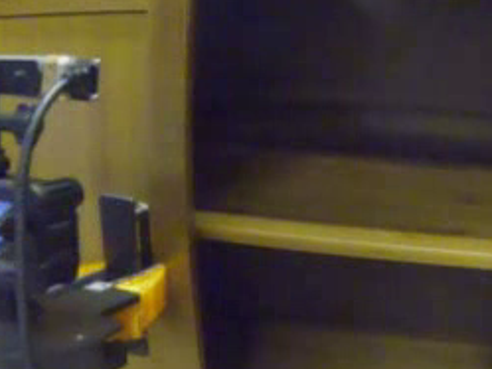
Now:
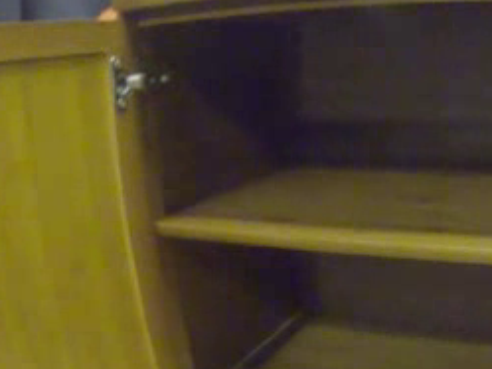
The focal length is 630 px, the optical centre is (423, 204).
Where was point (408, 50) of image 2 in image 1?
[242, 28]
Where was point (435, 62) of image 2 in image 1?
[269, 41]
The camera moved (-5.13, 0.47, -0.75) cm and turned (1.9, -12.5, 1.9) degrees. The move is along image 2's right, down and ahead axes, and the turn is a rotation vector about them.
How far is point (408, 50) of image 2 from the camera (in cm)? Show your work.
Same point in image 1: (242, 28)
Lens distortion: too large to triangulate
Estimated depth ≈ 84.2 cm
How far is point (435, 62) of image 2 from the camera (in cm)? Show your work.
Same point in image 1: (269, 41)
Lens distortion: too large to triangulate
Estimated depth ≈ 83.9 cm
